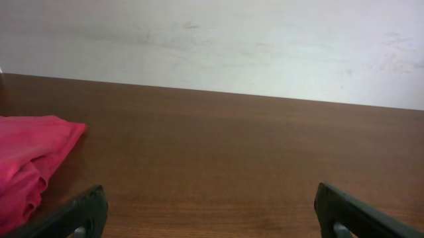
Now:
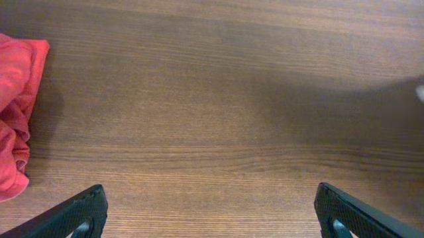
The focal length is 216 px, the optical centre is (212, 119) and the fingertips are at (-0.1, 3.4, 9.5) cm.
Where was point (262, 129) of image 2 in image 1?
[271, 191]
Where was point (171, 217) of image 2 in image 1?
out of view
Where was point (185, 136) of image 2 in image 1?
[196, 195]
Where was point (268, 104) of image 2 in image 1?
[274, 172]
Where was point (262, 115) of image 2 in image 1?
[268, 180]
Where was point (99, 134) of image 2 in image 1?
[112, 192]
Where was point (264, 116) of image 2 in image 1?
[270, 181]
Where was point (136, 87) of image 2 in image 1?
[152, 157]
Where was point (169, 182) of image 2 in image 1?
out of view
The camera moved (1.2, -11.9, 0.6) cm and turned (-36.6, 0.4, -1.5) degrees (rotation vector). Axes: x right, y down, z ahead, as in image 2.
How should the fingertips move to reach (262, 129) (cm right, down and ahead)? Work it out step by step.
Match in image 1: (271, 191)
Lens distortion: small
Without the rotation = (271, 191) rotated by (36.6, -0.4, 1.5) degrees = (269, 50)
Parallax in y = 50 - 129 = -79 px
Pixels from centre = 50 - 119 = -69 px
Depth = (focal length × move down - pixels from centre × move ahead) / parallax = (216 × (-11.9) - (-69) × 0.6) / (-79) = (-2570.4 - (-41.4)) / (-79) = -2529 / (-79) = 32.0 cm
Right of the camera = (x - centre x) × depth / focal length = (262 - 212) × 32.0 / 216 = 7.4 cm
Down from the camera = (y - centre y) × depth / focal length = (129 - 119) × 32.0 / 216 = 1.5 cm
From the fingertips = (right, down, depth) - fingertips = (7.4, 1.5, 32.0) - (-0.1, 3.4, 9.5) = (7.5, -1.9, 22.5) cm
Between the fingers? no
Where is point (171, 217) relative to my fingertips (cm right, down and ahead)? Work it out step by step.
Match in image 1: out of view, so can't triangulate
Estimated depth ≈ 26.1 cm
Right of the camera ≈ -5.1 cm
Down from the camera ≈ 11.9 cm
From the fingertips = (right, down, depth) - fingertips = (-5.1, 11.9, 26.1) - (-0.1, 3.4, 9.5) = (-5.0, 8.5, 16.6) cm
Between the fingers? no
